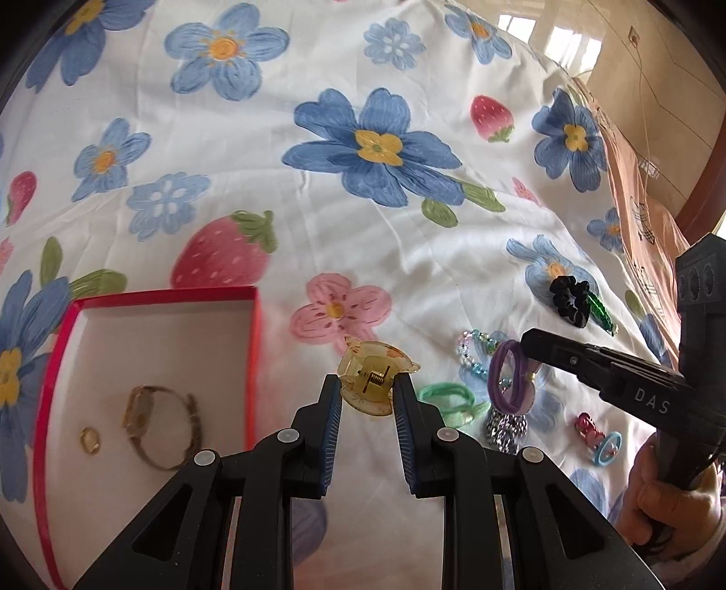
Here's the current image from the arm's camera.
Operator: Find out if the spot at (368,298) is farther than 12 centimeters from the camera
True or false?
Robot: True.
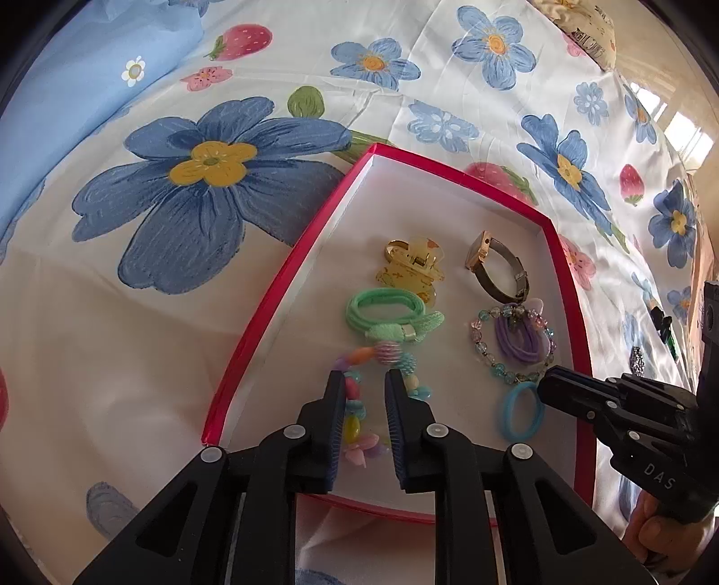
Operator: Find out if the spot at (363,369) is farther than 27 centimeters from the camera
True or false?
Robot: False.
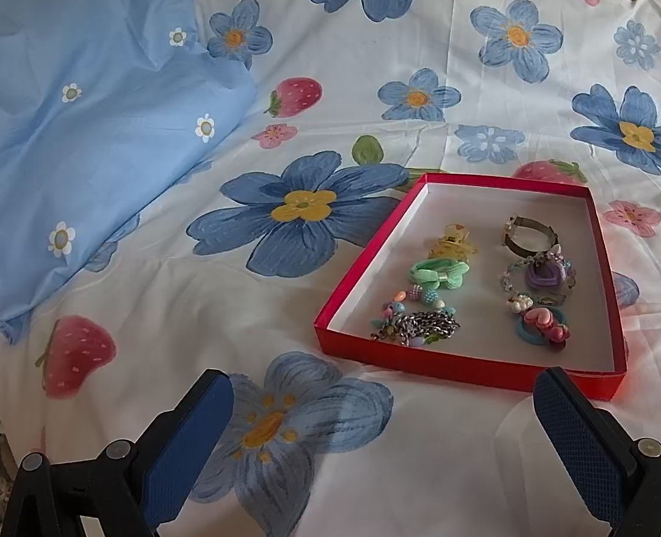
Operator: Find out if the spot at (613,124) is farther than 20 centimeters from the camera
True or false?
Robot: True.
